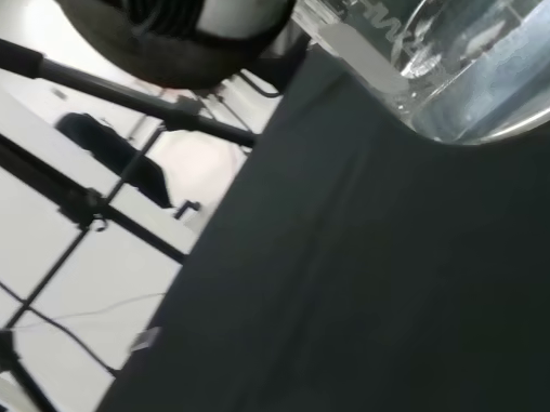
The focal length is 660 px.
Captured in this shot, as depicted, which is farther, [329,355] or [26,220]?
[26,220]

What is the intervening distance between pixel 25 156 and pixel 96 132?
3268mm

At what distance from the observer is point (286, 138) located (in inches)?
24.17

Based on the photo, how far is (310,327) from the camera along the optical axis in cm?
34.0

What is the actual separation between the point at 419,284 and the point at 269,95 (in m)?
2.29

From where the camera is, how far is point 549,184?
263 mm

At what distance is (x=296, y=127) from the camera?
0.61 metres

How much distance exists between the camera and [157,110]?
71.5 cm

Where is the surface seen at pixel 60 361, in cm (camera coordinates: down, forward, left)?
(46.9, 198.7, 64.5)

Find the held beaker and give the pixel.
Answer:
[468, 57]

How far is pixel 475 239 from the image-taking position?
0.28 m

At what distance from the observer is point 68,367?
2.00 meters

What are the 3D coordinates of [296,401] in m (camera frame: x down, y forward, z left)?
(0.090, 0.304, -0.010)

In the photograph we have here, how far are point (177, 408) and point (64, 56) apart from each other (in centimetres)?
475.7

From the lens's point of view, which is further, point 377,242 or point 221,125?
point 221,125

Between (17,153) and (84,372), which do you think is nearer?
(17,153)

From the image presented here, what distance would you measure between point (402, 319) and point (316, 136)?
28.1 cm

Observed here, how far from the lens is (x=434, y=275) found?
28.3cm
